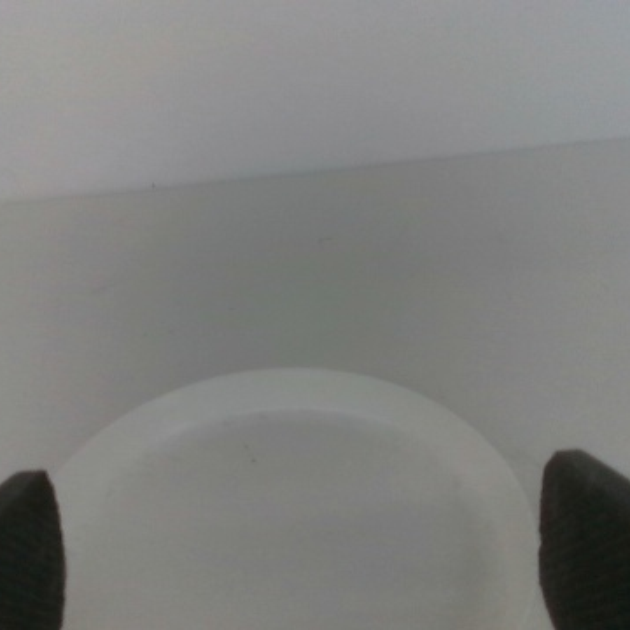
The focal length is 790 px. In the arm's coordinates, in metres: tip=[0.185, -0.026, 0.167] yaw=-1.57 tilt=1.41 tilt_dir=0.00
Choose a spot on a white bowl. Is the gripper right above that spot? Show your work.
White bowl: pixel (291, 490)
Where the gripper would land: below the picture
Error right in the picture ≈ -0.002 m
Error up in the picture ≈ 0.157 m
Picture right, in the arm's axes = (cos(yaw), sin(yaw)) = (cos(-1.57), sin(-1.57)) = (0.001, -1.000)
Picture up, in the arm's axes = (-sin(yaw), cos(yaw)) = (1.000, 0.001)
Move = error right * picture right + error up * picture up = -0.002 * (0.001, -1.000) + 0.157 * (1.000, 0.001) = (0.157, 0.002) m
Goal = tip + move = (0.185, -0.026) + (0.157, 0.002) = (0.342, -0.024) m
Distance to move = sqrt(0.157^2 + 0.002^2) = 0.157 m
Lined up (within 0.02 m)? 0.157 >= 0.02, so no
